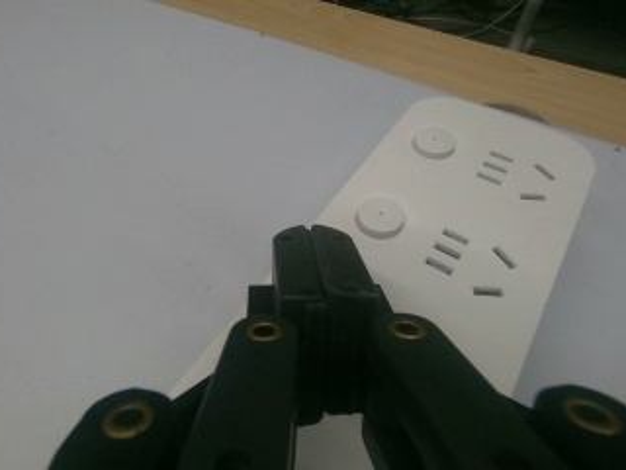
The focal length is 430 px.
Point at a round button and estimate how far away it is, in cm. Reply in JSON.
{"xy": [380, 216], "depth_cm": 13.2}
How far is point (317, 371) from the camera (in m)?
0.08
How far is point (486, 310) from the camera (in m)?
0.11
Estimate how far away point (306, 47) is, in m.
0.26
